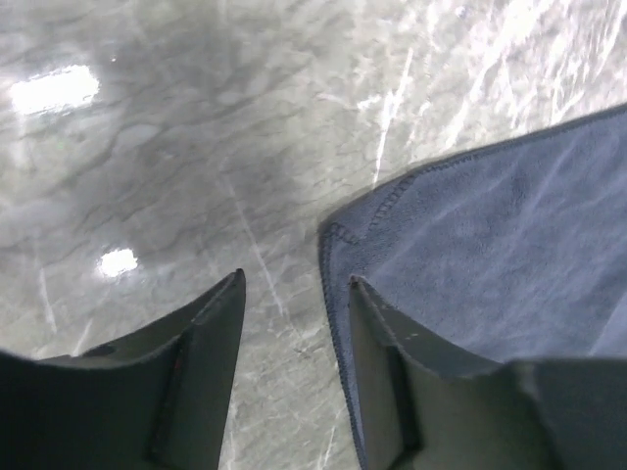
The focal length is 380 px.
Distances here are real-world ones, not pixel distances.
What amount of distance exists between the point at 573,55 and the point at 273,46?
189mm

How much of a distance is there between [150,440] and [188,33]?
143 mm

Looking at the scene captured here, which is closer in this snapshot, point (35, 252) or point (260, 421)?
point (35, 252)

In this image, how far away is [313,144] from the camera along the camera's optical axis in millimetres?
185

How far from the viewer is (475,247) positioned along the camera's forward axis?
25.3 cm

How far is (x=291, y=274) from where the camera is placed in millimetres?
205

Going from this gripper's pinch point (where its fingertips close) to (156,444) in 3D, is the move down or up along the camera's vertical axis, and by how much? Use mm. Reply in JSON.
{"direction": "down", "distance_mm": 21}

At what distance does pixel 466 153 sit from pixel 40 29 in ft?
0.68

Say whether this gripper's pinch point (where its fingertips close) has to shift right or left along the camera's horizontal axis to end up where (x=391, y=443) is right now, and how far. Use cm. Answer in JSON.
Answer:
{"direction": "right", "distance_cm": 2.1}

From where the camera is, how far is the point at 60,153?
0.15m

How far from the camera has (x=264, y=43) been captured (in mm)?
161

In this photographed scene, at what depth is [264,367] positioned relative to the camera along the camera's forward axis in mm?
219

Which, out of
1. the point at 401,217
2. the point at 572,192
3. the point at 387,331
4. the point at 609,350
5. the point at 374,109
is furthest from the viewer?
the point at 609,350

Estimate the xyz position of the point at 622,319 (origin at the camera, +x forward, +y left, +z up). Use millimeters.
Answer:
(369, -302, -80)

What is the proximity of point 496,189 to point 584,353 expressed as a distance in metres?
0.23

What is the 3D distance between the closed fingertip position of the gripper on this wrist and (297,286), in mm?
61

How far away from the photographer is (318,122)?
182 mm

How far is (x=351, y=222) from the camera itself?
209mm

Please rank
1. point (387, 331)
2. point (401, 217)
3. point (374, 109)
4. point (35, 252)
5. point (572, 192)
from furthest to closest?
point (572, 192) > point (401, 217) > point (374, 109) > point (35, 252) > point (387, 331)

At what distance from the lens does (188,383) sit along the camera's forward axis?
0.279ft

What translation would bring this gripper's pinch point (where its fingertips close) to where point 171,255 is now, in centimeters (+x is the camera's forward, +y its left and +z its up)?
(2.7, 5.9, 1.0)

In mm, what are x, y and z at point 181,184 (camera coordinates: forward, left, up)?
(168, 57, 23)

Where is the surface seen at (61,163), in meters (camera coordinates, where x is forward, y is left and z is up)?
(0.147, 0.097, 0.029)

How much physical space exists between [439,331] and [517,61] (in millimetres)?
176

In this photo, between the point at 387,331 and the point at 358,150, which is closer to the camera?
the point at 387,331

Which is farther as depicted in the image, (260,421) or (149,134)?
(260,421)

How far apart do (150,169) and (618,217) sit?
0.35 m
